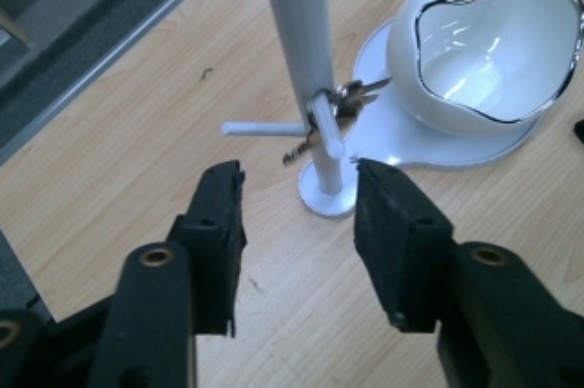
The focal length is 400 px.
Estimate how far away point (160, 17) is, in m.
1.266
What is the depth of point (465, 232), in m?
0.330
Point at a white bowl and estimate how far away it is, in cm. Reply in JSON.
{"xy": [485, 46], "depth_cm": 35.0}
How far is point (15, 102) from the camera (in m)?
1.282
